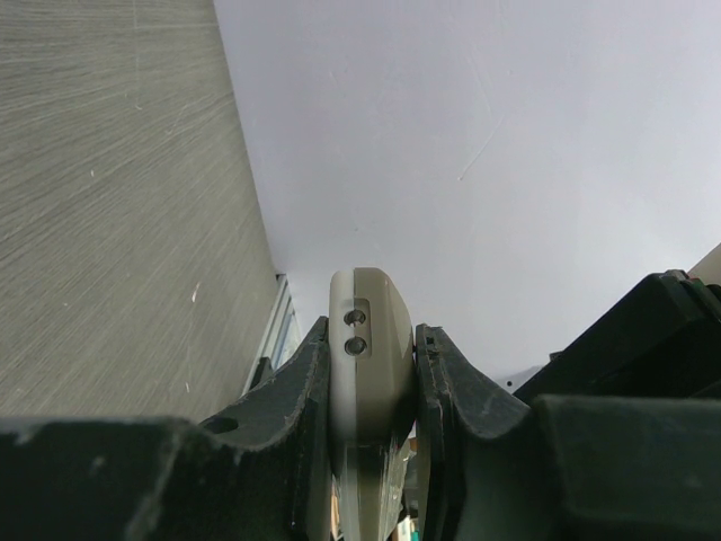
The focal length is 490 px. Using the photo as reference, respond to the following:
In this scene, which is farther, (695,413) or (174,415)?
(174,415)

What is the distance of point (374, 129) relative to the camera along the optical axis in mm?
720

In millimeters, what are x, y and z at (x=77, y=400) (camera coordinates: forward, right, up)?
(289, -162, -75)

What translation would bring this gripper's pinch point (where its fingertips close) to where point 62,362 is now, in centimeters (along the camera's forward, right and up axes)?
(13.1, -17.2, -3.2)

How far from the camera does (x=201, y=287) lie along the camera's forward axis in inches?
19.13

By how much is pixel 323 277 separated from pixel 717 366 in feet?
2.287

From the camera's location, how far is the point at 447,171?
749 millimetres

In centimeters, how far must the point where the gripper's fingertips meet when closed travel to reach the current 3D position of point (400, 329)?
2.6

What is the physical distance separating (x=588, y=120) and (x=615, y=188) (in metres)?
0.126

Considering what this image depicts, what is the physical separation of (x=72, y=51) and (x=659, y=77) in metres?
0.735

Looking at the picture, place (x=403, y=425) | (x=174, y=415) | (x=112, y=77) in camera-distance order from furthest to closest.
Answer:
(x=174, y=415) → (x=112, y=77) → (x=403, y=425)

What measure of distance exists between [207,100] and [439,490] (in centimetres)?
55.9

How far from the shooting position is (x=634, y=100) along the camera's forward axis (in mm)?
698

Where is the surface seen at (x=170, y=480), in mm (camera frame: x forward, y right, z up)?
(35, -13, -15)

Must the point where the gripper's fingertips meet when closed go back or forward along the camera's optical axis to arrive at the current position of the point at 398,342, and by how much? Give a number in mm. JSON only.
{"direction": "back", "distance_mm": 30}

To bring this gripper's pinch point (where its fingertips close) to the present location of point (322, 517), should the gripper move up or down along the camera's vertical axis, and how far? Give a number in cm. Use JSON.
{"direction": "down", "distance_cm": 2.9}

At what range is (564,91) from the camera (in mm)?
694

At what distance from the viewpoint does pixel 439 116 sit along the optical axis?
2.333 ft

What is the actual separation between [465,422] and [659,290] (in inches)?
5.37

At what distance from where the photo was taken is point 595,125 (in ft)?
2.343

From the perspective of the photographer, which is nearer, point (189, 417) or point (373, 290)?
point (373, 290)

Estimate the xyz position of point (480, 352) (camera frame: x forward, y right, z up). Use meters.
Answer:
(0.902, 0.227, -0.154)

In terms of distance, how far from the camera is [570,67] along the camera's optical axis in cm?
67.8

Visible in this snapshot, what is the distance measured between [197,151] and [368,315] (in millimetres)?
445

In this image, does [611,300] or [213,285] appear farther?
[611,300]

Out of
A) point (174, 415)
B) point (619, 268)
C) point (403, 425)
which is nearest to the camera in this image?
point (403, 425)

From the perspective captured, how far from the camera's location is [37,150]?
28.1 cm
